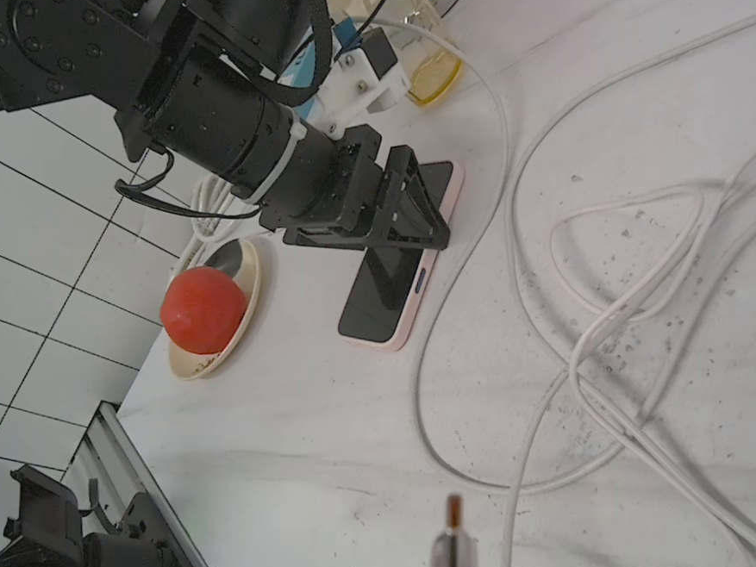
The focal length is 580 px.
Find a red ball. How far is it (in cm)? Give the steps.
Pixel: (206, 302)
Endpoints: (165, 292), (237, 328)
Apparent span = √((237 - 165)² + (328 - 292)²) = 80 px
Physical span ≈ 7.4 cm
Distance from the camera = focal length × physical span / apparent span = 580 × 7.4 / 80 = 53.6 cm
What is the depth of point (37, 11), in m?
0.257
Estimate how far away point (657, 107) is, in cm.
36.7
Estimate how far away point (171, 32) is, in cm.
28.3
